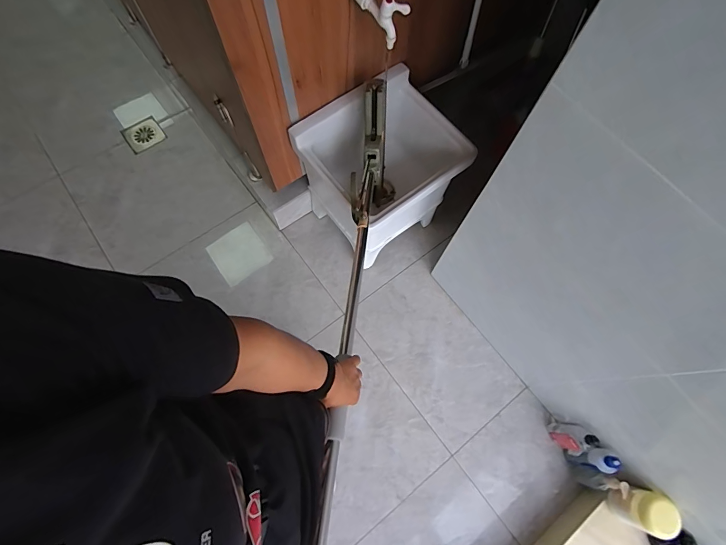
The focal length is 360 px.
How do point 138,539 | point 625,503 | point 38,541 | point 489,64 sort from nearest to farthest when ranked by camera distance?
point 38,541 < point 138,539 < point 625,503 < point 489,64

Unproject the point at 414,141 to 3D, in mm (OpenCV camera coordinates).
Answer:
(181, -460, 1270)

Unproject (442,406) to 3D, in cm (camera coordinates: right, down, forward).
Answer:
(27.6, 46.7, 126.1)

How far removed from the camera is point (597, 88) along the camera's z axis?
537 millimetres

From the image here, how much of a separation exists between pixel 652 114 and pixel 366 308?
98.8 cm

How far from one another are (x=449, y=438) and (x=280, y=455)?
0.990m

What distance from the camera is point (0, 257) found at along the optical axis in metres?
0.175

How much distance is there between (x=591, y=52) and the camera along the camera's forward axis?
1.652ft

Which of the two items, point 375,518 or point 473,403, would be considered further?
point 473,403

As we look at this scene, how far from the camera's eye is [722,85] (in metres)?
0.459

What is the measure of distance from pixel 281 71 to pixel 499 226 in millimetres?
649

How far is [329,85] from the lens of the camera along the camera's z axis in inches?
39.41

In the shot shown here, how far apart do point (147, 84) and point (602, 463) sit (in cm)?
229.9

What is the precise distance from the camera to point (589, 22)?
1.559 feet

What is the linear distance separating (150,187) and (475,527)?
1720mm

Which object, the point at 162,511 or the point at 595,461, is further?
the point at 595,461

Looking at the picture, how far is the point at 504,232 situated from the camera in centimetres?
89.4

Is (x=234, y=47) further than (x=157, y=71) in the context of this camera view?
No

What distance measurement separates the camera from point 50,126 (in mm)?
1667

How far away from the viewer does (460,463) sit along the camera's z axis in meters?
1.192

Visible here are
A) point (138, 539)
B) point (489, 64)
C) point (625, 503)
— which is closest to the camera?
point (138, 539)

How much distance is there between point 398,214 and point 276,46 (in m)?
0.502

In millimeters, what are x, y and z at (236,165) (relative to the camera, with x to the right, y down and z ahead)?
(-495, -417, 1411)
